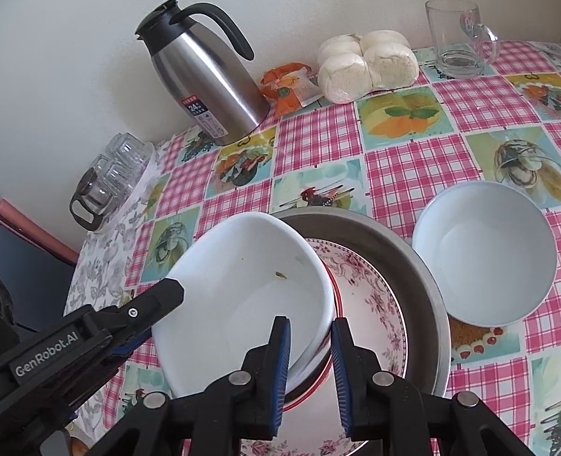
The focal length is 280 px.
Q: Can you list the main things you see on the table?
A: Bowls, floral plate, metal pan, thermal jug, bread rolls, glass mugs
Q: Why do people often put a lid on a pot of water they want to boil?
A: To trap heat so it boils faster
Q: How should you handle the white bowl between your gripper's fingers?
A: Grip its rim gently but firmly and lift it slowly so it doesn't slip or knock the dishes beneath it.
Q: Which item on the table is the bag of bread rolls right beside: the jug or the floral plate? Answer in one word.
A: Jug
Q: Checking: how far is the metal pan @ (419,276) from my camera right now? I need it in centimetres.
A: 16.6 centimeters
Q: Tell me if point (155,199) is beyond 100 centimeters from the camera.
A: no
